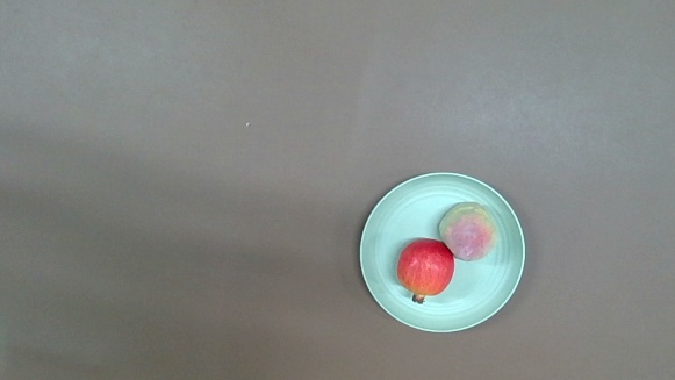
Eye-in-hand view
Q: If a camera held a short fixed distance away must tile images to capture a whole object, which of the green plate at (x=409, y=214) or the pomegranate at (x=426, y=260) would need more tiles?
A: The green plate.
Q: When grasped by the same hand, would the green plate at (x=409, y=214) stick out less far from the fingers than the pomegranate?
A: No.
